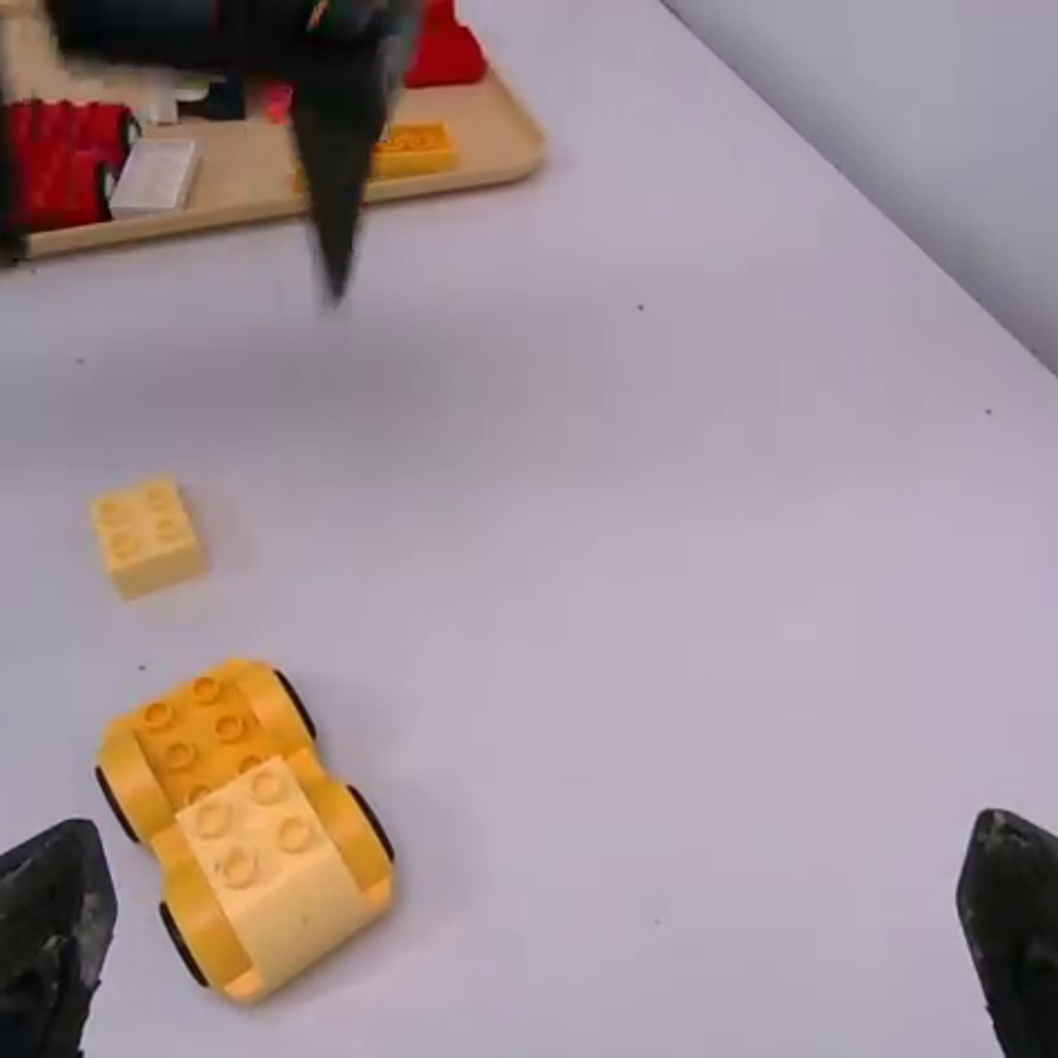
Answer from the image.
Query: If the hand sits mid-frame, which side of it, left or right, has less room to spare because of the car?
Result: left
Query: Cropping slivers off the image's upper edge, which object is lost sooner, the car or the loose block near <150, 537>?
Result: the loose block
